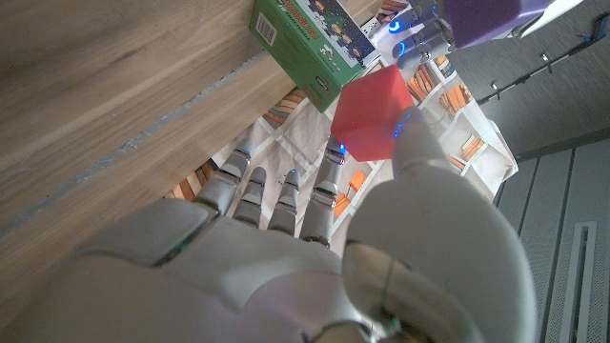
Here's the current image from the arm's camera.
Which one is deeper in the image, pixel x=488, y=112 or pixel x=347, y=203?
pixel x=488, y=112
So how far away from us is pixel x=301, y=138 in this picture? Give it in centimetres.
roughly 65.0cm
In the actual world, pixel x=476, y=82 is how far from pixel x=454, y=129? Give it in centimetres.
roughly 119.3cm
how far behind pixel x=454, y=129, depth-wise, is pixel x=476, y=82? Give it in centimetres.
roughly 80.3cm
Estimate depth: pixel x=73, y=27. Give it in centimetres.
roughly 15.3cm
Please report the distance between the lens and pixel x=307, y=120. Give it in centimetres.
roughly 66.3cm
